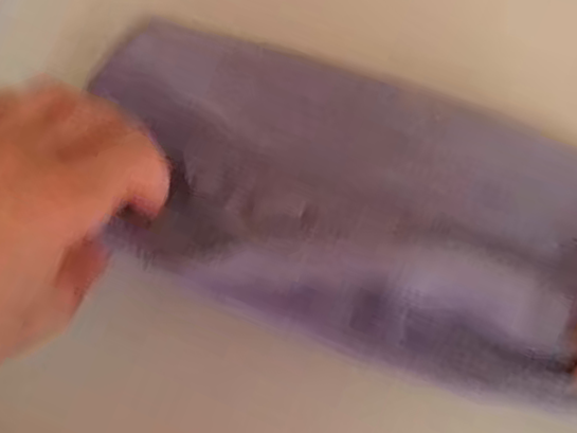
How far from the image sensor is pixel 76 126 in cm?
26.5

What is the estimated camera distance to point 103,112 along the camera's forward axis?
0.276 meters

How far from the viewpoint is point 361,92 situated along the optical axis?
37.0 cm

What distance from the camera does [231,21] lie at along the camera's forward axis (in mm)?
827

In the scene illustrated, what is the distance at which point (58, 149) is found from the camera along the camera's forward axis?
0.843 feet

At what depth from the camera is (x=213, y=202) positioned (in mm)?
310

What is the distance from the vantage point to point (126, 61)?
34.1 centimetres

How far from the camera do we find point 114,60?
0.341 metres

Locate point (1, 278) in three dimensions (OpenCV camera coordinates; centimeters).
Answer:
(-9.6, 2.1, 23.9)

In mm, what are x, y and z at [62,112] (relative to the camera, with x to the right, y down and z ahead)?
(-84, -39, 266)

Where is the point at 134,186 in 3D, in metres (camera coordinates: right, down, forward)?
(-0.058, -0.011, 0.274)

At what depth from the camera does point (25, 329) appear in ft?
0.823
